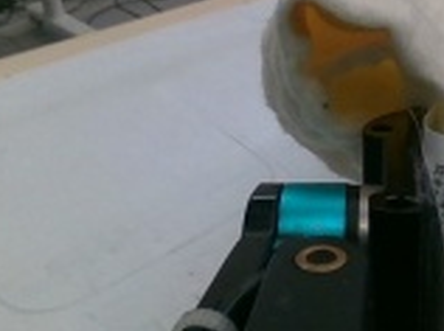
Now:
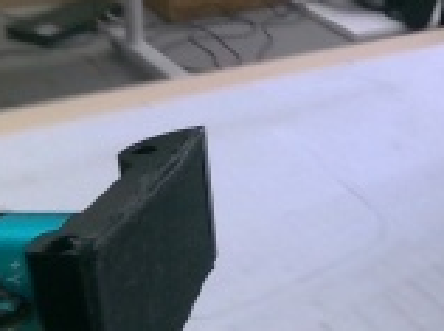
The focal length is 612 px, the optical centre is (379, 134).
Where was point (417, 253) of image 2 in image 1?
hidden
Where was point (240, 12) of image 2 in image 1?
out of view
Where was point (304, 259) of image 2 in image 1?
[179, 226]
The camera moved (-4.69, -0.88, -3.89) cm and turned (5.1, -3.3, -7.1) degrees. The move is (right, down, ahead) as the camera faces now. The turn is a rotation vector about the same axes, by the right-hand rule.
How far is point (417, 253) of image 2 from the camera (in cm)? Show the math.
Same point in image 1: hidden, so can't triangulate
Depth ≈ 35.9 cm
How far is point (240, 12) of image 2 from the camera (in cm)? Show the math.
Same point in image 1: out of view, so can't triangulate
Depth ≈ 259.9 cm
